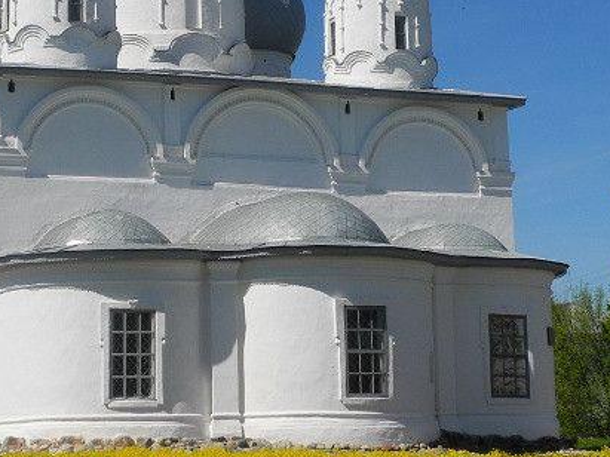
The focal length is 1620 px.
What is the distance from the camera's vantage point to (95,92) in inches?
972

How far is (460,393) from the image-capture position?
25.0 meters

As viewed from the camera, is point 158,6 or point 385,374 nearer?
point 385,374

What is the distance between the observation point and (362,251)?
2252 centimetres

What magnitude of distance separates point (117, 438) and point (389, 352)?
3.91 metres

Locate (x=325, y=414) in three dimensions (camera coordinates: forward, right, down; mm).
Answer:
(22334, 273, 2514)

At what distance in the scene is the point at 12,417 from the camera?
22.8 meters

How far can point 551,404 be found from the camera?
26.0 m

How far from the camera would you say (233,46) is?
27.4m

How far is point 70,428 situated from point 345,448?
3767 mm

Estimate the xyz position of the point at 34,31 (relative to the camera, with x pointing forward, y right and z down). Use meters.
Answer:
(25.42, -4.29, -3.11)

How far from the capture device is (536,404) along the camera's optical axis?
25.6 m

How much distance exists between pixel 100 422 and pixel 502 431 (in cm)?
636

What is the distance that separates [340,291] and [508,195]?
20.4 ft

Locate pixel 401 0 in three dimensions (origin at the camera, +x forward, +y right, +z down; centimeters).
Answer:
(2883, 172, -406)

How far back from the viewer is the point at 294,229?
22.8 m

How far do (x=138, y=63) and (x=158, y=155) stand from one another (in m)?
2.53

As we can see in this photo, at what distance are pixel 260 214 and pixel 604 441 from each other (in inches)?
395

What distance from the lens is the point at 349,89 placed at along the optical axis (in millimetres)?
26414
